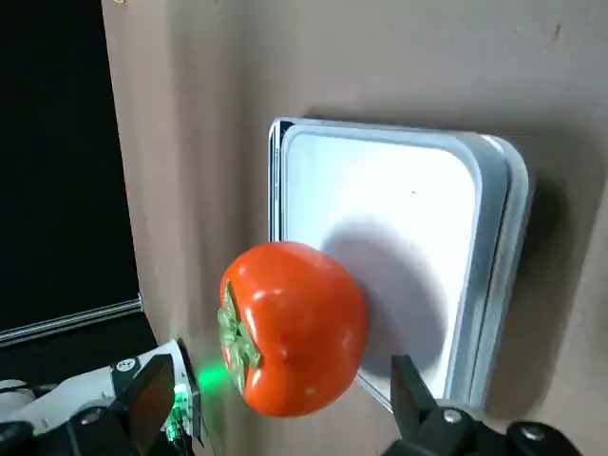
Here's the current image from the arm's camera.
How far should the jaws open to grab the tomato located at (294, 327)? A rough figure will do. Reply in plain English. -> Around 8 centimetres across.
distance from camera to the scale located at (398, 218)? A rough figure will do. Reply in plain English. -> The depth is 17 centimetres.
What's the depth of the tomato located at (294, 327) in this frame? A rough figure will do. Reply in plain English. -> 16 centimetres from the camera.
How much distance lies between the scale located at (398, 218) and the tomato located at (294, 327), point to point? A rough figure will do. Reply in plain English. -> Around 7 centimetres.
